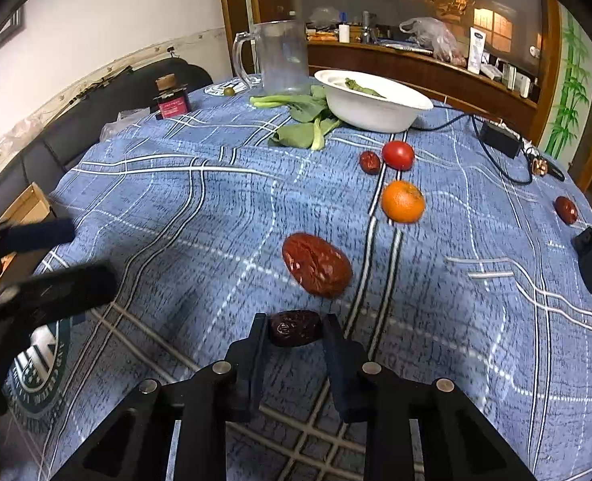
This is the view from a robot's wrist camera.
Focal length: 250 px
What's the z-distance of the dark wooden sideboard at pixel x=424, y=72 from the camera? about 56.3 cm
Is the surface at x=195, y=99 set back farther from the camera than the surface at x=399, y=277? yes
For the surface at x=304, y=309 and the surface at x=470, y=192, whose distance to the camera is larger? the surface at x=470, y=192
